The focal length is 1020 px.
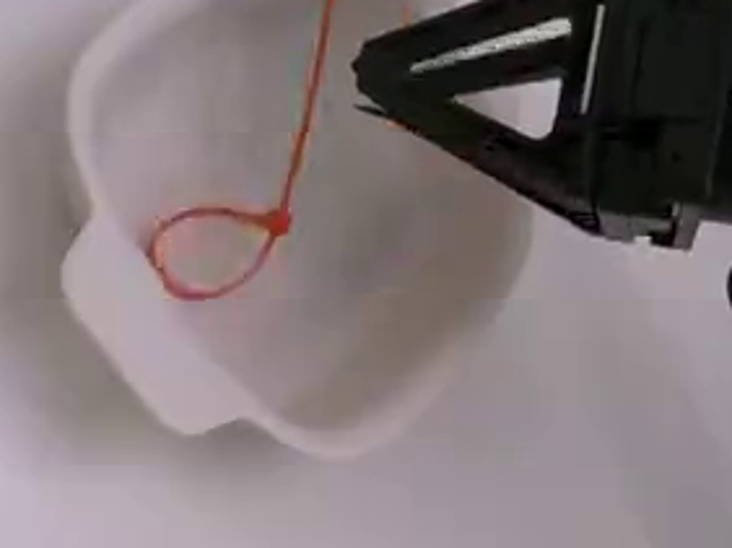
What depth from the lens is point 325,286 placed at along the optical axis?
1.192 feet

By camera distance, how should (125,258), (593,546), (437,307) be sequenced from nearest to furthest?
(125,258)
(437,307)
(593,546)

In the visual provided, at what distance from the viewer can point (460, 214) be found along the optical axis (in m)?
0.409

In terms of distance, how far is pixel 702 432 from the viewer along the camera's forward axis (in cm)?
53.6

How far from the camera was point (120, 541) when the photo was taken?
277mm

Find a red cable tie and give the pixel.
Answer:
(312, 71)

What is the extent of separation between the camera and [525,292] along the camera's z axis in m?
0.458

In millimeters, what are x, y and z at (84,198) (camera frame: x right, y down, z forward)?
(-72, -19, 265)

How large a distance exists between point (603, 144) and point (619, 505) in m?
0.248

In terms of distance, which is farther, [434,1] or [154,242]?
[434,1]

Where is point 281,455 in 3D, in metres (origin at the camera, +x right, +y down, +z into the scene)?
(-0.027, 0.060, 0.328)

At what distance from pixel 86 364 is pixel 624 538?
27.1 cm

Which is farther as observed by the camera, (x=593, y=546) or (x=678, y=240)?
(x=593, y=546)

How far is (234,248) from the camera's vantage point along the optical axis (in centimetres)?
34.0

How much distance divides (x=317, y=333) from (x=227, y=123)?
3.09 inches

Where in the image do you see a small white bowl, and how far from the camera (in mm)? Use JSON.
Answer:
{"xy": [398, 315], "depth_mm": 375}

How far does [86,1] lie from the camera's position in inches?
13.24

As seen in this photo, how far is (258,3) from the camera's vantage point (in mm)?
359
